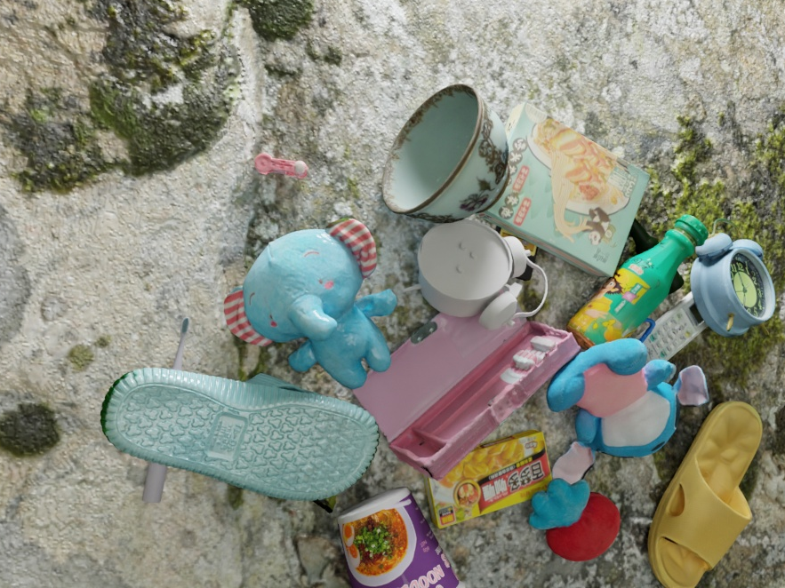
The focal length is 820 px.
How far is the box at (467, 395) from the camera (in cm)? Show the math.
Edges: (398, 457), (544, 323)
True size ~ 22.2 cm
Apparent size = sqrt((544 - 398)**2 + (457 - 323)**2) = 198 px
Depth = focal length * true size / apparent size = 820 * 22.2 / 198 = 91.9 cm
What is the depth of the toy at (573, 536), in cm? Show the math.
Edges: (529, 520), (620, 520)
True size ~ 10.9 cm
Apparent size = 620 - 529 = 91 px
Depth = focal length * true size / apparent size = 820 * 10.9 / 91 = 98.2 cm
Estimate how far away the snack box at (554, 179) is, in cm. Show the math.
Edges: (505, 126), (642, 197)
True size ~ 18.8 cm
Apparent size = sqrt((642 - 505)**2 + (197 - 126)**2) = 154 px
Depth = focal length * true size / apparent size = 820 * 18.8 / 154 = 100.1 cm
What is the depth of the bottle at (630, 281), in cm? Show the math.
Edges: (702, 222), (581, 346)
True size ~ 21.5 cm
Apparent size = sqrt((702 - 581)**2 + (346 - 222)**2) = 173 px
Depth = focal length * true size / apparent size = 820 * 21.5 / 173 = 101.9 cm
